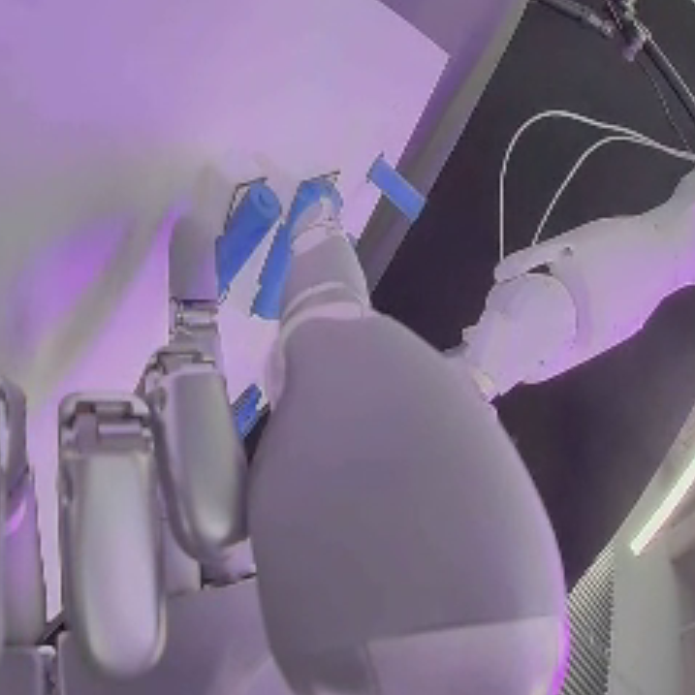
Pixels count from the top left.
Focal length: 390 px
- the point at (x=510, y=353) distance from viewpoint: 40 cm
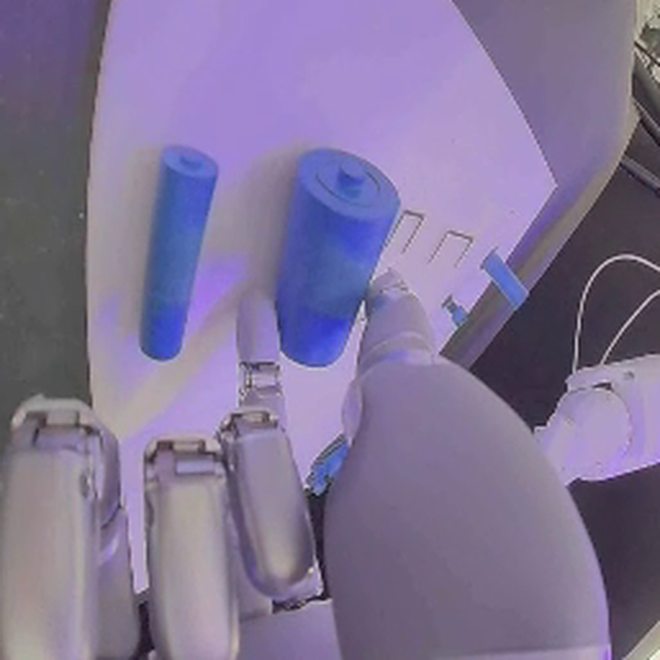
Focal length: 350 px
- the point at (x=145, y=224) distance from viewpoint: 9 cm
